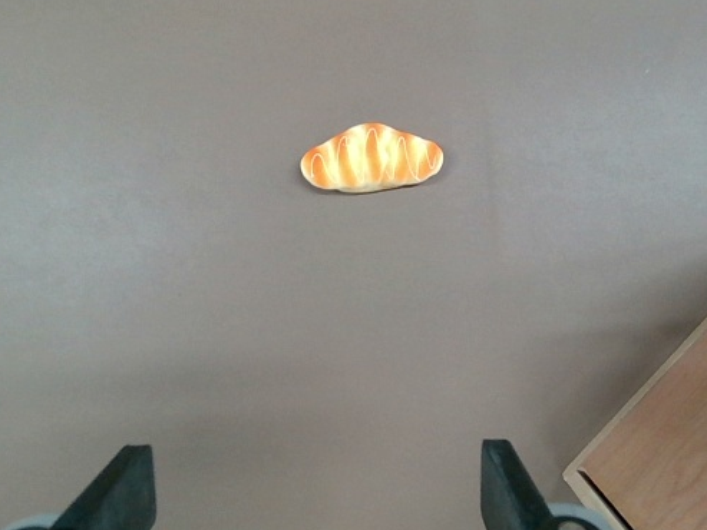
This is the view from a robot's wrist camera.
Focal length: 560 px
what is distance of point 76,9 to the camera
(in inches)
About 22.1in.

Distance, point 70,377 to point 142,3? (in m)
About 0.389m.

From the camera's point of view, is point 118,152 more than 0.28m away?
Yes.

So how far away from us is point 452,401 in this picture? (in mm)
About 544mm.

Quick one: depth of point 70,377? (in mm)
About 570mm.

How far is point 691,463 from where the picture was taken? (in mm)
About 405mm.

